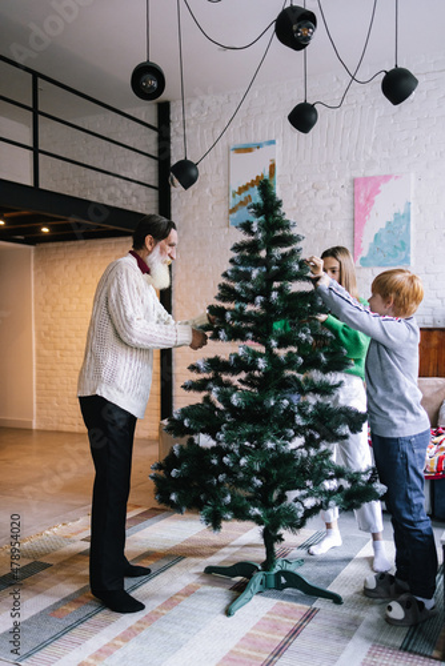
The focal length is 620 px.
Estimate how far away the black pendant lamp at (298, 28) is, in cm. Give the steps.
Opposite edges: (303, 7), (286, 47)
Physical size ≈ 24.3 cm
Size in the image = √((303 − 286)² + (47 − 7)²) = 43 px
Depth = focal length × physical size / size in the image = 620 × 24.3 / 43 = 350.4 cm
